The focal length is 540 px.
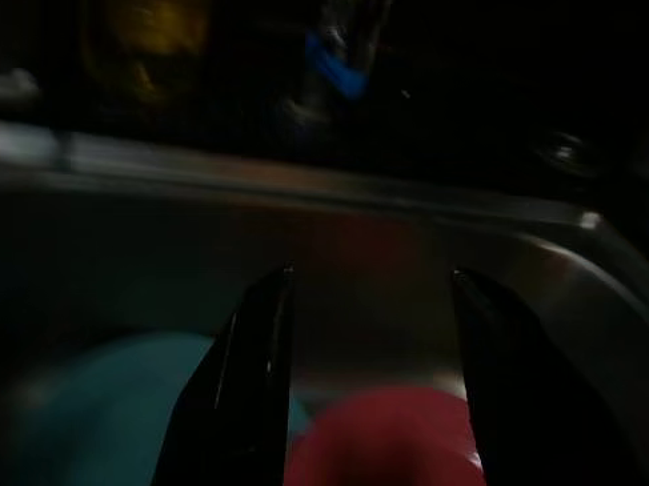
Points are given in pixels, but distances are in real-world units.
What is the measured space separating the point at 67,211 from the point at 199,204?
0.264 ft

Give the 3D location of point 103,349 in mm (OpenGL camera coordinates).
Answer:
(-163, -78, -408)

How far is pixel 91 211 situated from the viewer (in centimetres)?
34.3

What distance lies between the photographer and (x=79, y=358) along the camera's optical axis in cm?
40.2

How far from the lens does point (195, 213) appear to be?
364 mm

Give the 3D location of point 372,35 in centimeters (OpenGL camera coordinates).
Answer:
(2.9, 12.6, -32.3)

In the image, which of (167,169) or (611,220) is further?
(611,220)

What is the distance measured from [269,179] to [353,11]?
0.403ft

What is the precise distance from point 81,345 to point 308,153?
217 millimetres

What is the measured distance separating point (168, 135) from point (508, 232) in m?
0.267

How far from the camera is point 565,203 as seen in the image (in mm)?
465

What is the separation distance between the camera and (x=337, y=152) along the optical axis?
0.402 metres

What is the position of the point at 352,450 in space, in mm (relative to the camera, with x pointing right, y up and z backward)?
(20, -146, -394)

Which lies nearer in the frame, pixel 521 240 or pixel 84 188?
pixel 84 188

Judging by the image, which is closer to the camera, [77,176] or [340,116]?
[77,176]

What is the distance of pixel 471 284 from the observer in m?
0.102

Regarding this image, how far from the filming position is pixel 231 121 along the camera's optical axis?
1.267 feet

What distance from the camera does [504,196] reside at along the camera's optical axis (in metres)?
0.446

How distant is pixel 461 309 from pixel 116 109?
1.051ft

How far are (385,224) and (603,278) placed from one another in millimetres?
178

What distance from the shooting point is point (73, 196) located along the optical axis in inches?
13.24
